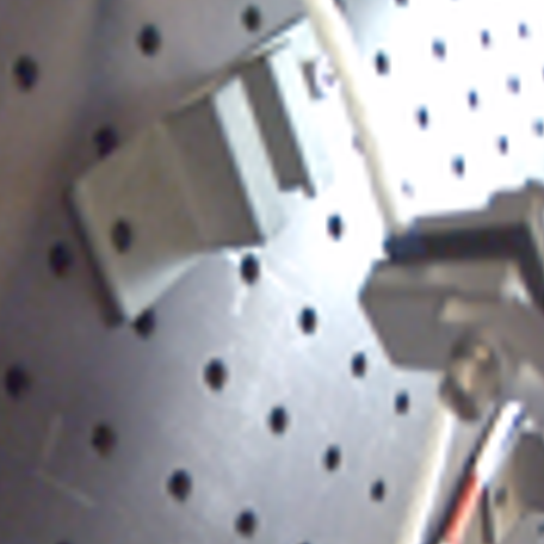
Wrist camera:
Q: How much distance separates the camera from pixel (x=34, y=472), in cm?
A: Approximately 13.7 cm.
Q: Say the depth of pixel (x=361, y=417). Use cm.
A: Approximately 20.0 cm.
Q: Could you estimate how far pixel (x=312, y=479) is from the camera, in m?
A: Approximately 0.187 m.
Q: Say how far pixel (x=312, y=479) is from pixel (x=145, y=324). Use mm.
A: Approximately 62 mm.
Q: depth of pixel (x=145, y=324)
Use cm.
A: Approximately 16.1 cm.
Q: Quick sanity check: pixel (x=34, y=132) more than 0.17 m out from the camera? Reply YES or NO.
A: NO.
